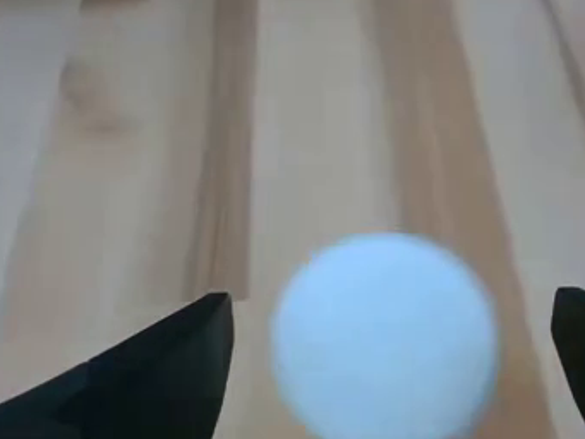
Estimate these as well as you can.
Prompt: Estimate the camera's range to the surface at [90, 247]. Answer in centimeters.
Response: Roughly 20.7 centimeters from the viewpoint.

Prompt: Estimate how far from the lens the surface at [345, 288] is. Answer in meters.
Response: It's 0.113 meters away.

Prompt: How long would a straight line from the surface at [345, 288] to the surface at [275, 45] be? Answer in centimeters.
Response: Looks like 16.5 centimeters.

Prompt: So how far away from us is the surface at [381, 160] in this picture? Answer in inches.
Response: The depth is 8.3 inches.

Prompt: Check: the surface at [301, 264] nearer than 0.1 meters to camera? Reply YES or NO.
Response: NO

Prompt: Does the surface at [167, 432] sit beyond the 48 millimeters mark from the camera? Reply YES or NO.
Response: YES

